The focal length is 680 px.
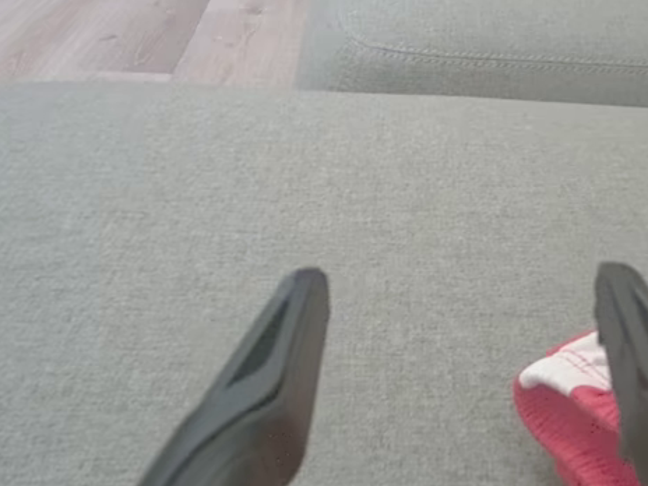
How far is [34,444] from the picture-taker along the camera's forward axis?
0.22m

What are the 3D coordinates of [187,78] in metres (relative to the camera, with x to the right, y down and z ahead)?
(-0.233, -0.290, 1.259)

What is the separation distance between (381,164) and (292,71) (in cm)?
99.4

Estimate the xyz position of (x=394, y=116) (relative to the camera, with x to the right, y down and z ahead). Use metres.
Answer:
(0.041, -0.073, 0.393)

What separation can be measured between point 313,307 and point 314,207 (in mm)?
213

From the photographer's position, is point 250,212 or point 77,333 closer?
point 77,333

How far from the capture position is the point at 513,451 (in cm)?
20.3

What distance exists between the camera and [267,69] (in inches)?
51.04

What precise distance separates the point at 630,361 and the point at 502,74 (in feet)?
1.67

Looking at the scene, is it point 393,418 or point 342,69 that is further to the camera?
point 342,69

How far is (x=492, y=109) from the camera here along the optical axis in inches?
15.95

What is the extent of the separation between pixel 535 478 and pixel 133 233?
0.618 ft

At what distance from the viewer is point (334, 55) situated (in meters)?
0.59

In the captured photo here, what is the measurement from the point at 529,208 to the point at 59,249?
0.647 ft

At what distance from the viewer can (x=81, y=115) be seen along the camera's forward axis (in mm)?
399

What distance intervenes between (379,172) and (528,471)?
17.3cm

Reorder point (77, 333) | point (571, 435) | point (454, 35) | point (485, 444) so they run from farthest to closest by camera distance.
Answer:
point (454, 35) → point (77, 333) → point (485, 444) → point (571, 435)

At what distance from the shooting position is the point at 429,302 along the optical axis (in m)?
0.26

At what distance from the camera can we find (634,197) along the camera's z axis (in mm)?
305

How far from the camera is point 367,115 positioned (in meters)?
0.39

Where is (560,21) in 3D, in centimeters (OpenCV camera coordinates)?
(20.7, -19.6, 57.2)

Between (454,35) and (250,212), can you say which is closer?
(250,212)

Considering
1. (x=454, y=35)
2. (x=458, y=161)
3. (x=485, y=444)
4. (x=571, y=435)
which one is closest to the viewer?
(x=571, y=435)
